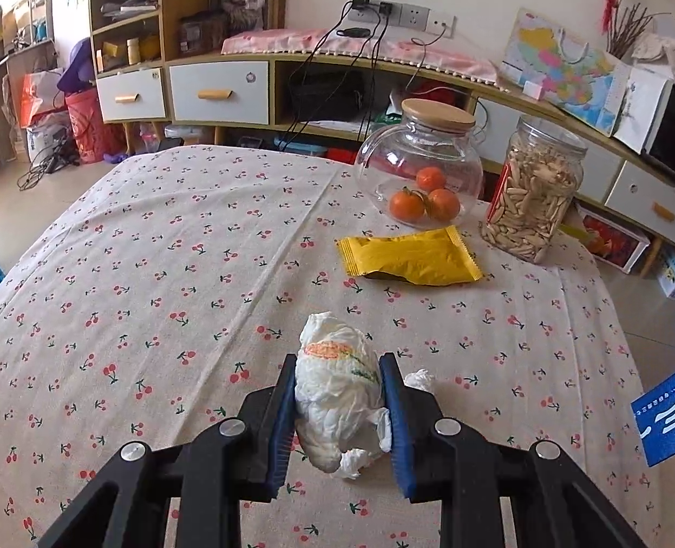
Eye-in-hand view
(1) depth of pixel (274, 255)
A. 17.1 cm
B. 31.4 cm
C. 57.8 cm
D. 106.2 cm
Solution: B.
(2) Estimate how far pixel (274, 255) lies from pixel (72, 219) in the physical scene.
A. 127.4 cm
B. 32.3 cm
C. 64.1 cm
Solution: B.
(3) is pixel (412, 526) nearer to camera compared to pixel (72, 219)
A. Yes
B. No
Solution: A.
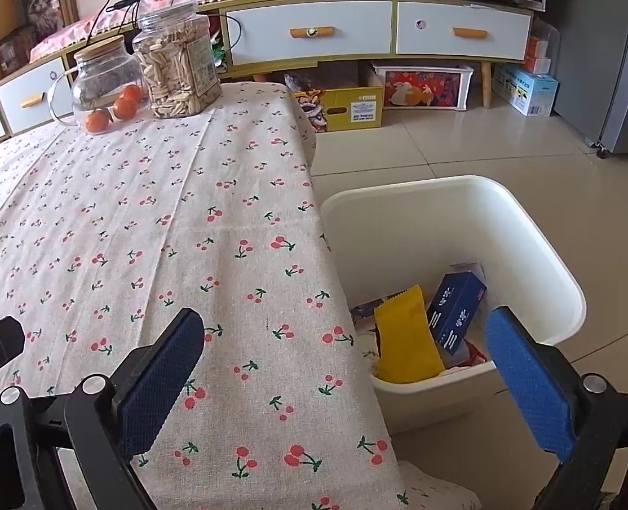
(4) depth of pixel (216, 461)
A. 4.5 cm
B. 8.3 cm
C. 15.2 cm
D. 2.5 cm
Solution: C.
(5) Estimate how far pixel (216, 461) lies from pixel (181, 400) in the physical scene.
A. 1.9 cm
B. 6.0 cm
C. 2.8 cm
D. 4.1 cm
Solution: D.
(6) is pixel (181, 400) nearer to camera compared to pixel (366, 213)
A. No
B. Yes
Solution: B.
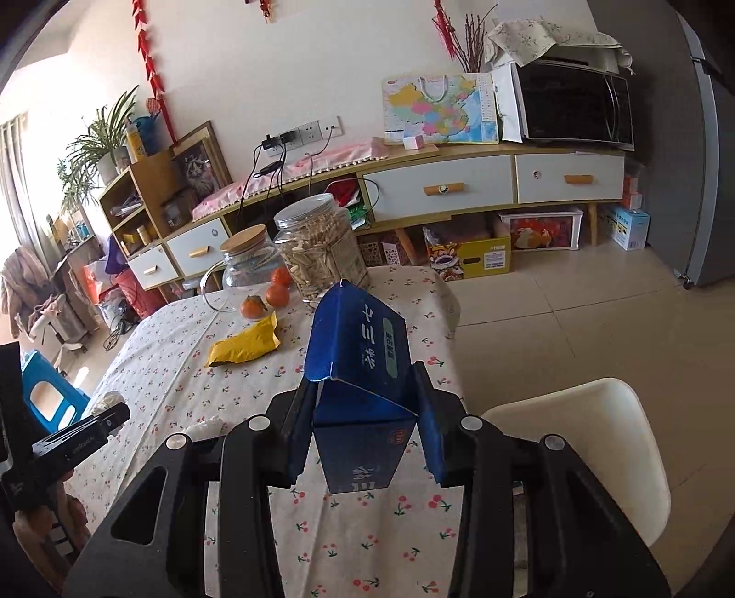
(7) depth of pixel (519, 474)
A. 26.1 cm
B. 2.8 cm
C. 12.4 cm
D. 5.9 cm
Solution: D.
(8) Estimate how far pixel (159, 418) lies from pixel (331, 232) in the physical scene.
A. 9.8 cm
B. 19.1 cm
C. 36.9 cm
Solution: C.
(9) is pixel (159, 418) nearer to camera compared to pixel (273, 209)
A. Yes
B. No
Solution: A.
